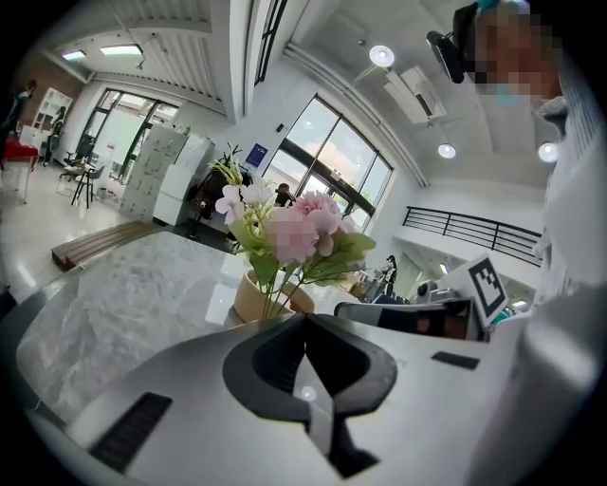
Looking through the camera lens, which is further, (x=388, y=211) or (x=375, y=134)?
(x=388, y=211)

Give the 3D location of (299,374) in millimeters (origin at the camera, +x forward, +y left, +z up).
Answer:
(226, 7, -264)

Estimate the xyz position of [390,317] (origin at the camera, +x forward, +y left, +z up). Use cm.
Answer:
(10.7, -7.8, -6.7)

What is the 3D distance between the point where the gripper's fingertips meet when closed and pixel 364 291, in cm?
442.8

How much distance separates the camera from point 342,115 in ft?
10.81

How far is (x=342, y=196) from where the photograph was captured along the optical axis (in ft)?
13.17

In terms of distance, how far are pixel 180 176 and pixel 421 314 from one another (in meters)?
3.15

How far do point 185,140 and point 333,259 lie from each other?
3280mm

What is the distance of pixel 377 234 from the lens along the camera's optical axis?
14.689ft

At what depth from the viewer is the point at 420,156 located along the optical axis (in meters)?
4.03

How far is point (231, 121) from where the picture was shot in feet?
7.52

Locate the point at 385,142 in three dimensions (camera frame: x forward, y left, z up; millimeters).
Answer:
(3668, -2656, 3205)

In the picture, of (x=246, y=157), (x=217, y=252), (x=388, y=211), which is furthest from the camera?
(x=388, y=211)

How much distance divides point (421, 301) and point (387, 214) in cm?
516.4

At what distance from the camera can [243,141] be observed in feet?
8.36

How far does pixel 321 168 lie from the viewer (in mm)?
3543

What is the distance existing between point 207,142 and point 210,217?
1389 mm

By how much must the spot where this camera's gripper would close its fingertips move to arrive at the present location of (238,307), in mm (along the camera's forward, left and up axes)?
(195, 159, -99)

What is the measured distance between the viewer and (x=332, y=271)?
15.0cm

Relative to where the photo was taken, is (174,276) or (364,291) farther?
(364,291)

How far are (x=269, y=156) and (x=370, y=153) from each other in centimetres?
329.1

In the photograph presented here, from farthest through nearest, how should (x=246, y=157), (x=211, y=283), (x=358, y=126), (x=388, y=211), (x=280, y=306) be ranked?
(x=388, y=211)
(x=358, y=126)
(x=246, y=157)
(x=211, y=283)
(x=280, y=306)

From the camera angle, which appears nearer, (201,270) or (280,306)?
(280,306)

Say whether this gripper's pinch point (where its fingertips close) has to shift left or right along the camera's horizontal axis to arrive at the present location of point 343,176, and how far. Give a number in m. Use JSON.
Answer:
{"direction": "right", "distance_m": 1.178}

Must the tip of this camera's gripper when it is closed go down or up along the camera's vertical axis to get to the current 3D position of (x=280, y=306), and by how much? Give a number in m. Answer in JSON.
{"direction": "down", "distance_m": 0.077}

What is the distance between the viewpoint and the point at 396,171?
4166mm

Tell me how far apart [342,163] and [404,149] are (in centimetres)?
217.6
